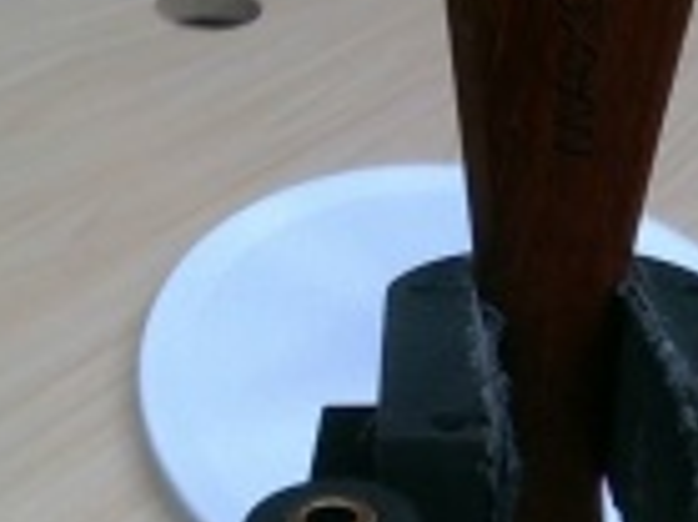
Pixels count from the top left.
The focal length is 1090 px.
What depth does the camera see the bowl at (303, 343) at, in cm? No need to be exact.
about 34 cm
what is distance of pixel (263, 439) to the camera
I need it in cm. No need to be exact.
about 30 cm
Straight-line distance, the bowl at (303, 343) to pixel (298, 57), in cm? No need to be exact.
about 20 cm
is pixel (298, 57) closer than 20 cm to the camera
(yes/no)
no
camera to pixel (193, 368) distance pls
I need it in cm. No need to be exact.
about 32 cm
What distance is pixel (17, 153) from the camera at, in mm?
about 417 mm
